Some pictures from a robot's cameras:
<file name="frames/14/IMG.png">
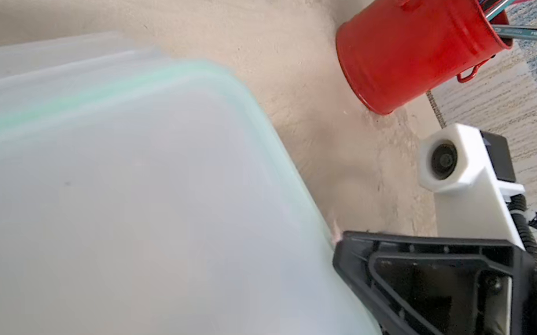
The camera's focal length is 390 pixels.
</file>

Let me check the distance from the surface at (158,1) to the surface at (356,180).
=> Around 0.170 m.
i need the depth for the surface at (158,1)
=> I'd estimate 0.222 m.
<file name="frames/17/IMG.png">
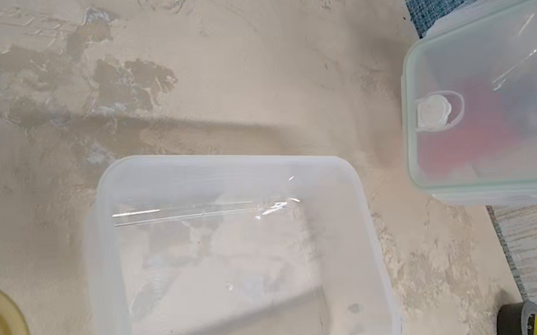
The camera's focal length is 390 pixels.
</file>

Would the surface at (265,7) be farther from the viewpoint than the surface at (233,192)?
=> Yes.
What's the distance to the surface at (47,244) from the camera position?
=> Close to 0.220 m.
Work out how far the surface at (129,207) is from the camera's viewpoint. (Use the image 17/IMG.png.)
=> That's 0.252 m.
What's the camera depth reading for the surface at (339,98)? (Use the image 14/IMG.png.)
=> Approximately 0.308 m.
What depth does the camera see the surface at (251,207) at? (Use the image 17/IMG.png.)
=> It's 0.306 m away.
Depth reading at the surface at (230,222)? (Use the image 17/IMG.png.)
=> I'd estimate 0.290 m.
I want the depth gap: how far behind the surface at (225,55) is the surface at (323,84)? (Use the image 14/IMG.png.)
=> I'd say 0.057 m.
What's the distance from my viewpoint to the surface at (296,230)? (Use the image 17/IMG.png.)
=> About 0.327 m.
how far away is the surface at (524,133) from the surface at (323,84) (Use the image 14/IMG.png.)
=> 0.308 m
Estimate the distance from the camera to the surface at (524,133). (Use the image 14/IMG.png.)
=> The camera is 0.448 m from the surface at (524,133).
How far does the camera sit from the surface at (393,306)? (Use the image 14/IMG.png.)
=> It's roughly 0.154 m from the lens.
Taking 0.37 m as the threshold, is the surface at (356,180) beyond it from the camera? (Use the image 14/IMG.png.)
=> No.
